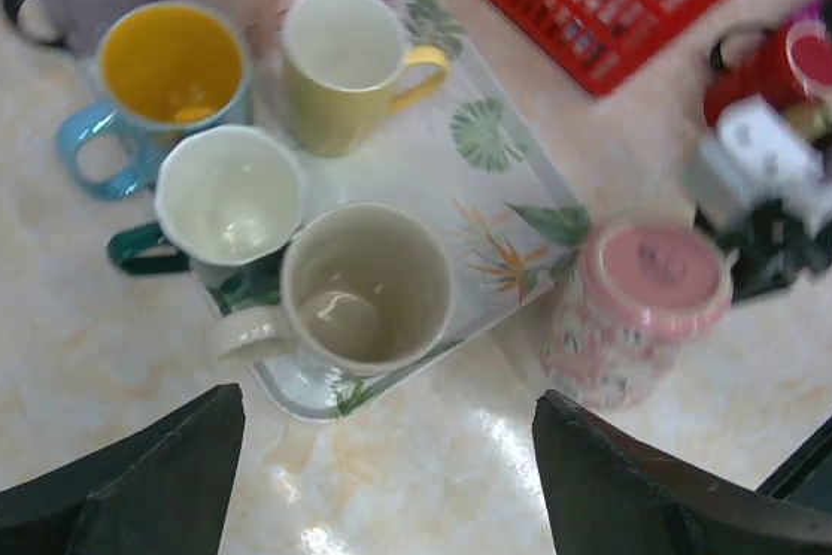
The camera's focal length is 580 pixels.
Split the photo with one vertical cut so the green handle and the beige mug at <367, 285> land in different parts: is the green handle in the left or right part?
Left.
If I poke the right side of the beige mug at <367, 285>, as seen in the image, does it move closer to the green handle?
Yes.
If the gripper moved sideways into the blue mug at <175, 67>, which side of the gripper, right or left, would trail behind the contact, as the camera sees it?
Right.
